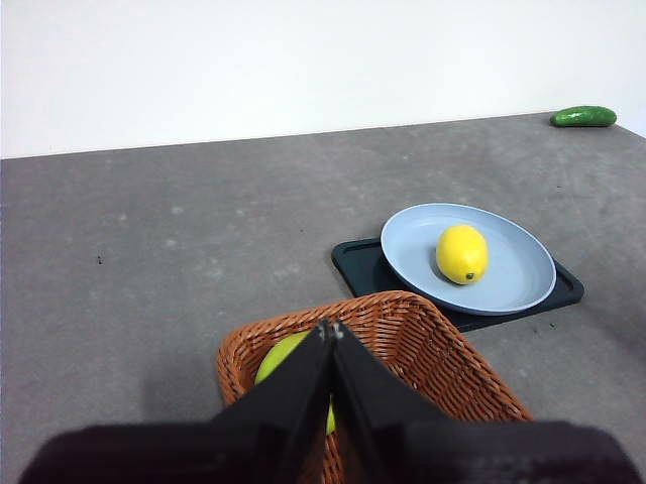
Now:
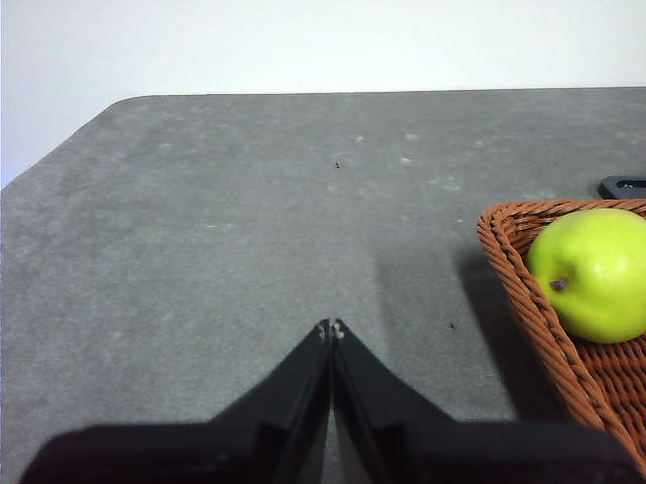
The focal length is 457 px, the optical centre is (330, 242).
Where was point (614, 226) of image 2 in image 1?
hidden
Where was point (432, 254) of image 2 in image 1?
[195, 361]
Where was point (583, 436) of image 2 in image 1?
on the gripper
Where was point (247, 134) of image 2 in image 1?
out of view
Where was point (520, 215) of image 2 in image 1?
[253, 337]
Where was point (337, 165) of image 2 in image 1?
[100, 260]
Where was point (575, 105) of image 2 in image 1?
[322, 155]
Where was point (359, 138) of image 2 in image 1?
[123, 218]
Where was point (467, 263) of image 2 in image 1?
hidden
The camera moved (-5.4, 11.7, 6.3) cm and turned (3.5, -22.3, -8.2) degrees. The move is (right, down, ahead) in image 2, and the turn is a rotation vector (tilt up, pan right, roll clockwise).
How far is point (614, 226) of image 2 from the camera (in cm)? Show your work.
In image 1: hidden, so can't triangulate
Depth ≈ 23.8 cm
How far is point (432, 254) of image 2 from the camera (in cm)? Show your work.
In image 1: (195, 361)
Lens distortion: small
Corrected for the turn = (195, 361) rotated by (-3.5, 22.3, 8.2) degrees = (358, 378)
Disparity in y = 378 − 254 = 124 px
Pixels from centre = 378 − 242 = 136 px
Depth = (focal length × move down − pixels from centre × move ahead) ÷ disparity = (457 × 11.7 − 136 × 6.3) ÷ 124 = (5346.9 − 856.8) ÷ 124 = 4490.1 ÷ 124 = 36.2 cm
